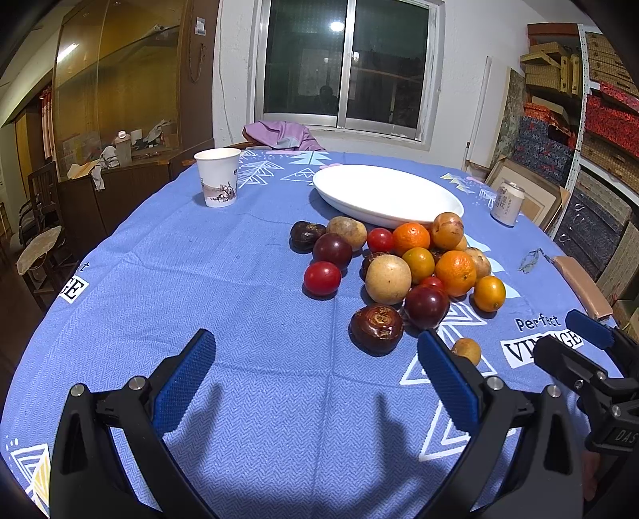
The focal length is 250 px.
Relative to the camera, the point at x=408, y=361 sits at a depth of 171 mm.
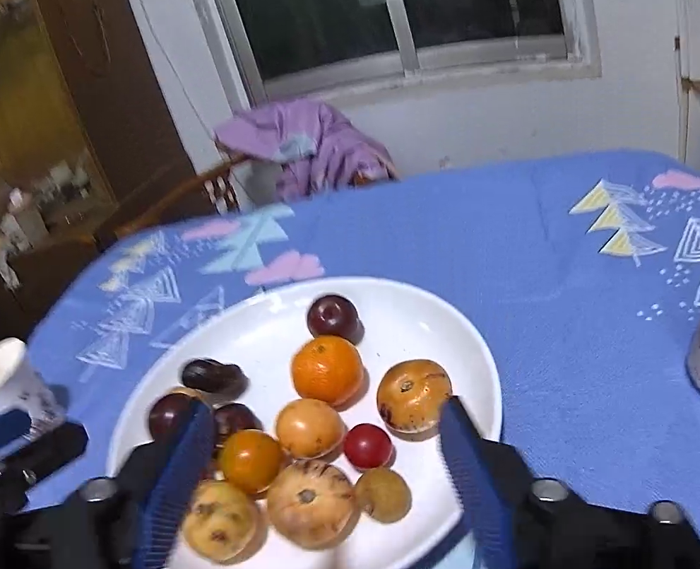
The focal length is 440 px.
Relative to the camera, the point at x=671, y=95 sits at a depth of 992 mm.
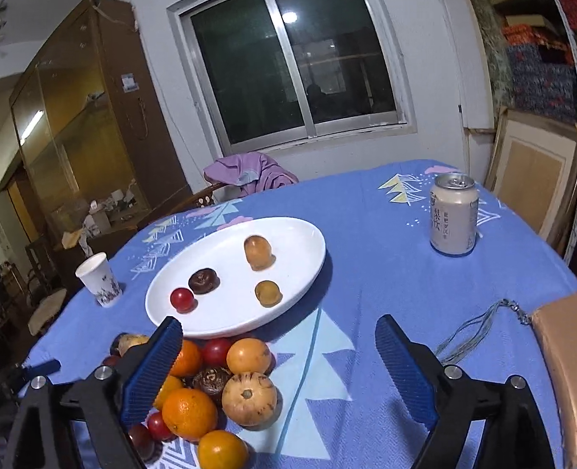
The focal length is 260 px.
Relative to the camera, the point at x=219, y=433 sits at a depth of 141 mm.
